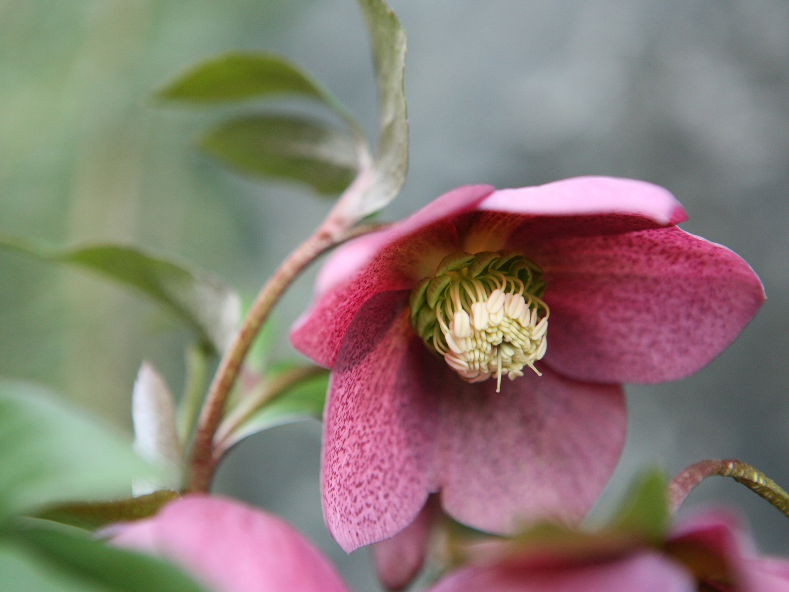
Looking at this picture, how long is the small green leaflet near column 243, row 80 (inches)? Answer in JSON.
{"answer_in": 1.0}
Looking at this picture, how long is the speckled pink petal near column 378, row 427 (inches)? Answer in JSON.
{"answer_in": 1.3}
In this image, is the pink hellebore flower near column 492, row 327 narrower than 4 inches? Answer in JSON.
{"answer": true}
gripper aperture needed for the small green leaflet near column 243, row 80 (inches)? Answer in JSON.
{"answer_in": 0.3}
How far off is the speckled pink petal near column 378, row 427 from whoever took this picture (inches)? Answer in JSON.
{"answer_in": 5.4}
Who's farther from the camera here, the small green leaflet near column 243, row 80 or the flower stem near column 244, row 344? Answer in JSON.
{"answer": "small green leaflet"}
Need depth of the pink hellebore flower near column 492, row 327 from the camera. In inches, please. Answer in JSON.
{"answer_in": 5.5}
